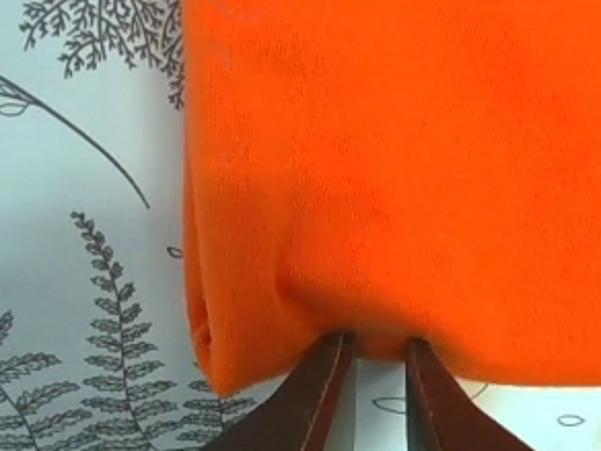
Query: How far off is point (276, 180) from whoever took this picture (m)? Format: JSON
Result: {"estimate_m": 0.122}
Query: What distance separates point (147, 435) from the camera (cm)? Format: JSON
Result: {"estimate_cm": 15.1}
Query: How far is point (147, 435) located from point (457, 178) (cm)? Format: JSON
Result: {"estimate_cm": 7.4}
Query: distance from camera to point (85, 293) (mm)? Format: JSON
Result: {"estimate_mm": 140}
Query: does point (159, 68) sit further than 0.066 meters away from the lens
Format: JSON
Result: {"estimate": true}
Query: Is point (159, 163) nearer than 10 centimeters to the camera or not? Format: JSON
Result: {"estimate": false}
